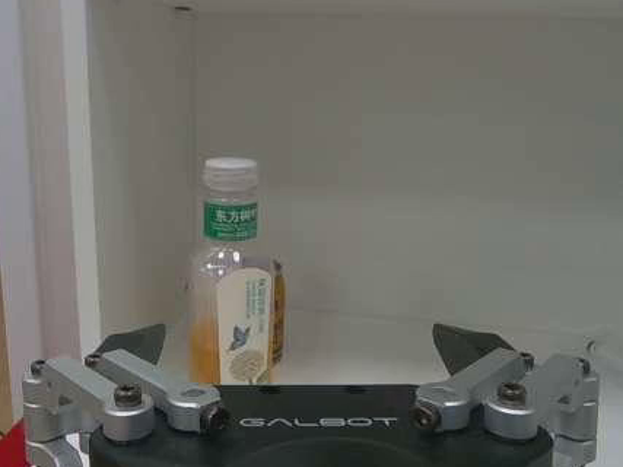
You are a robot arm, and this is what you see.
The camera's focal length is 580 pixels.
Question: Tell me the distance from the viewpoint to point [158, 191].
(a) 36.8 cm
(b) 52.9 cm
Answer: (b)

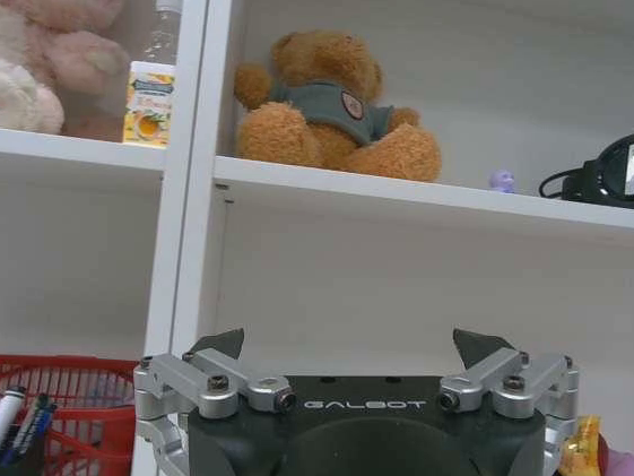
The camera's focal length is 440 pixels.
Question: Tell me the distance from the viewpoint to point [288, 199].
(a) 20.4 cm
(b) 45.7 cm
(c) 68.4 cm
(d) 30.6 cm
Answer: (b)

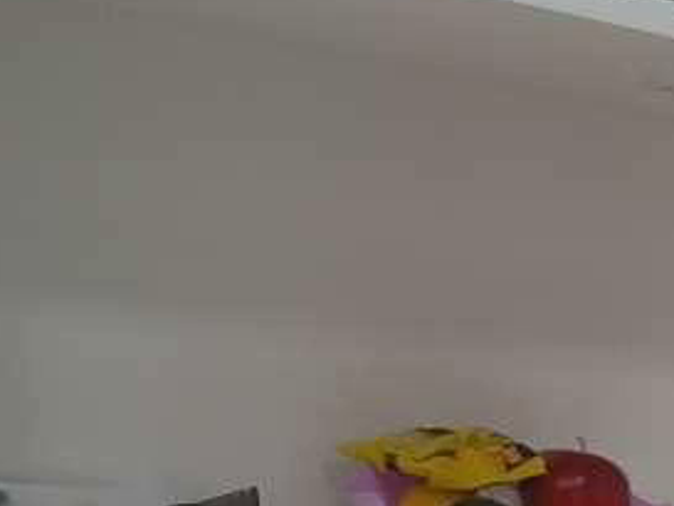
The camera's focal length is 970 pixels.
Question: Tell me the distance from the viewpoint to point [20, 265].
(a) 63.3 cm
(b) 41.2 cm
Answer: (a)

